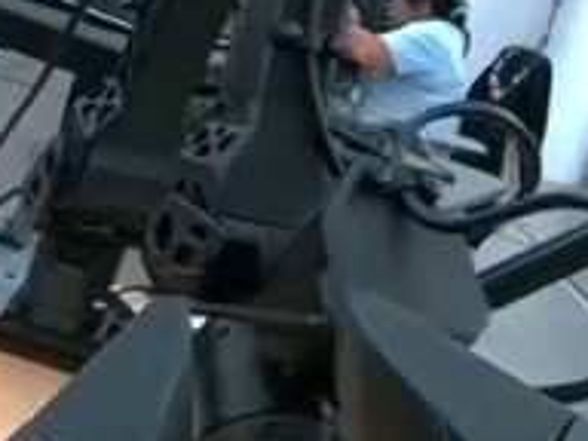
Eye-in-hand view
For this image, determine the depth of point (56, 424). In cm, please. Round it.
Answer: Roughly 7 cm.
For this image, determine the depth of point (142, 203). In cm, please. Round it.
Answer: Roughly 59 cm.
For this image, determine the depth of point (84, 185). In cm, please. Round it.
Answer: Roughly 58 cm.
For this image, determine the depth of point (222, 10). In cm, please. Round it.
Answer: Roughly 55 cm.
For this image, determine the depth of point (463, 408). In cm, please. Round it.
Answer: Roughly 8 cm.
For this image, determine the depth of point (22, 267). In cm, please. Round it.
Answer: Roughly 66 cm.
